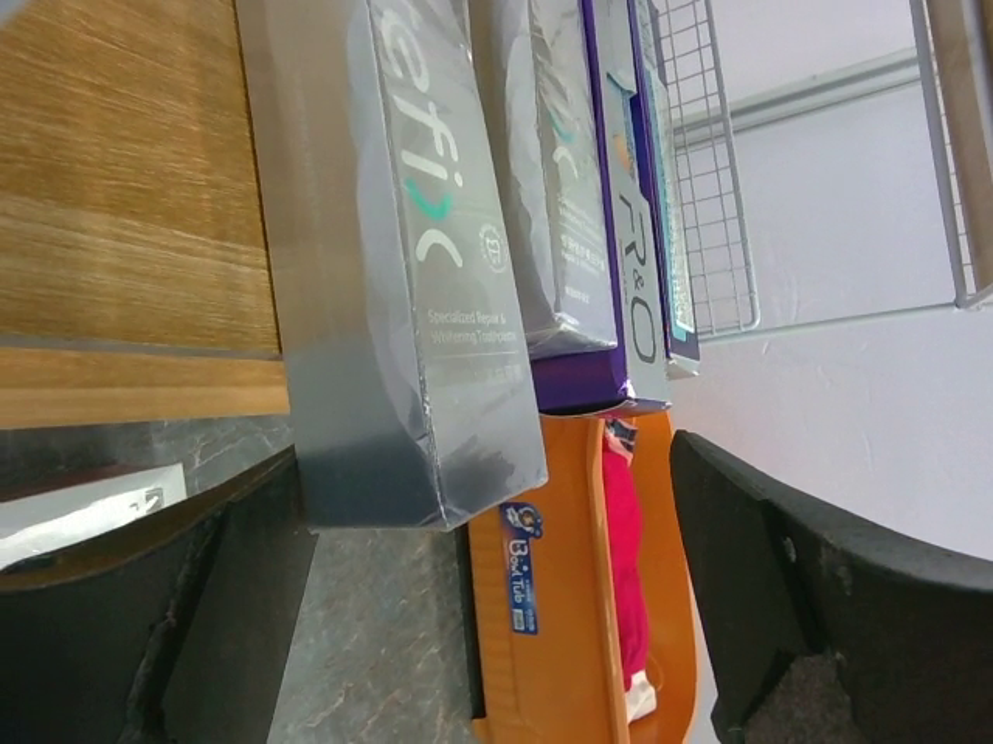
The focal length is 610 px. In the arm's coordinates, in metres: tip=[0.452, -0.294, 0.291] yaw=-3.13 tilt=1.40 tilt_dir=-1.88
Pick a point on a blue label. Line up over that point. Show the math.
Blue label: pixel (518, 518)
Where the gripper would land: (46, 502)
Gap right in the picture ≈ 0.372 m
Gap up in the picture ≈ 0.023 m (measured in the arm's xy plane; from this camera angle, the point appears below the landing spot)
Picture right, in the arm's axes = (cos(yaw), sin(yaw)) = (cos(-3.13), sin(-3.13)) = (-1.000, -0.012)
Picture up, in the arm's axes = (-sin(yaw), cos(yaw)) = (0.012, -1.000)
Move = gap right * picture right + gap up * picture up = 0.372 * (-1.000, -0.012) + 0.023 * (0.012, -1.000) = (-0.372, -0.027) m
Target = tip + move = (0.452, -0.294) + (-0.372, -0.027) = (0.080, -0.321) m
Distance to move = sqrt((-0.372)^2 + (-0.027)^2) = 0.373 m
Lined up to begin with (within 0.02 m)? 0.373 >= 0.02, so no
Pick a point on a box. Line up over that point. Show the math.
Box: pixel (415, 414)
Where the gripper would land: (46, 502)
Gap right in the picture ≈ -0.042 m (measured in the arm's xy plane; from this camera angle, the point appears right of the landing spot)
Gap up in the picture ≈ -0.002 m
Picture right, in the arm's axes = (cos(yaw), sin(yaw)) = (cos(-3.13), sin(-3.13)) = (-1.000, -0.012)
Picture up, in the arm's axes = (-sin(yaw), cos(yaw)) = (0.012, -1.000)
Move = gap right * picture right + gap up * picture up = -0.042 * (-1.000, -0.012) + (-0.002) * (0.012, -1.000) = (0.042, 0.003) m
Target = tip + move = (0.452, -0.294) + (0.042, 0.003) = (0.494, -0.291) m
Distance to move = sqrt(0.042^2 + 0.003^2) = 0.042 m
Lined up to begin with (within 0.02 m)? 0.042 >= 0.02, so no
